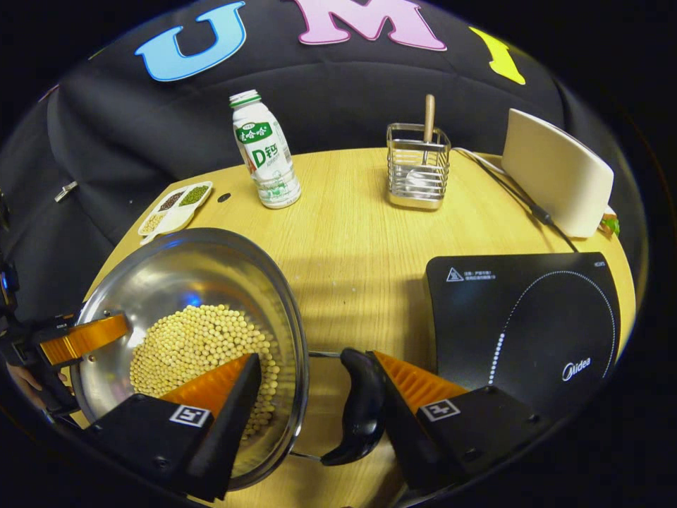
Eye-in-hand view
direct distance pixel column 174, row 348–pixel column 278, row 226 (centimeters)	21.1
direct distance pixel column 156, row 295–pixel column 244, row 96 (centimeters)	28.4
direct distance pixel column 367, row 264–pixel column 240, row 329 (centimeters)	14.0
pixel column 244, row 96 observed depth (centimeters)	19.2
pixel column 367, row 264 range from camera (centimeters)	22.9
